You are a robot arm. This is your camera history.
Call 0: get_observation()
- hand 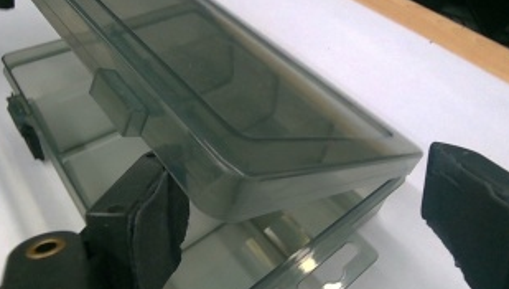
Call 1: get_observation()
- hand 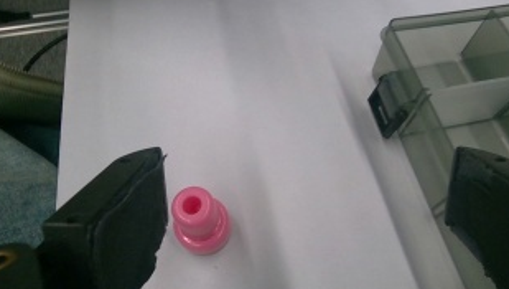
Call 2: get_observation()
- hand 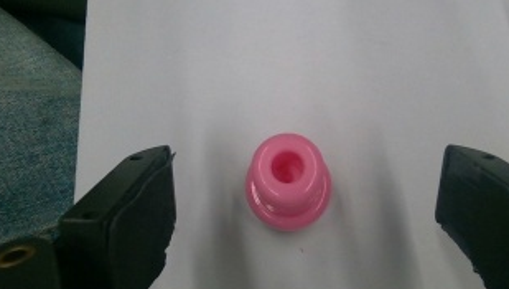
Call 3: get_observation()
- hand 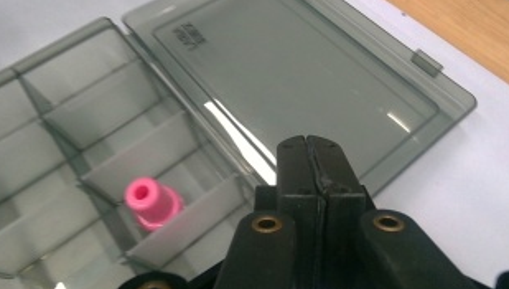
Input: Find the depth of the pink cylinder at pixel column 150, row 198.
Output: 178mm.
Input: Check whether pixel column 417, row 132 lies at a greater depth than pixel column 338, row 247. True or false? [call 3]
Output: True.
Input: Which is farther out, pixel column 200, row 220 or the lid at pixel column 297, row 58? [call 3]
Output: The lid at pixel column 297, row 58.
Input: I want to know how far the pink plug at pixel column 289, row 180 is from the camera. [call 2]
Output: 87mm.
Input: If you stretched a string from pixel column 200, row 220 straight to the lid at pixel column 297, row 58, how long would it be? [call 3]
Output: 138mm.
